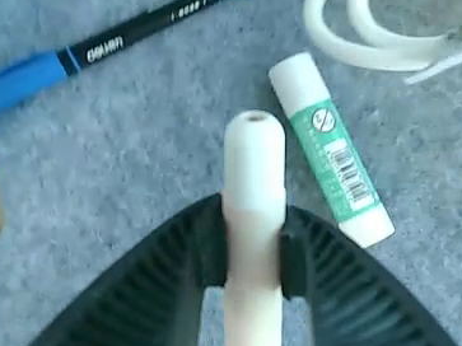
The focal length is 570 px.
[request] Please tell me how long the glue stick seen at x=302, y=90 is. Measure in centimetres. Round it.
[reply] About 8 cm, I think.
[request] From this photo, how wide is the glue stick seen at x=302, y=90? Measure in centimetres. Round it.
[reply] Looks like 2 cm.
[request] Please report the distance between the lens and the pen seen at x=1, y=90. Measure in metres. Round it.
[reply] Maybe 0.22 m.
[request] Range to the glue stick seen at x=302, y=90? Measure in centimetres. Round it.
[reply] It's roughly 23 cm from the lens.
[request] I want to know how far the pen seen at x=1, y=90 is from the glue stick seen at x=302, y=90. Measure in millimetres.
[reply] Looks like 115 mm.
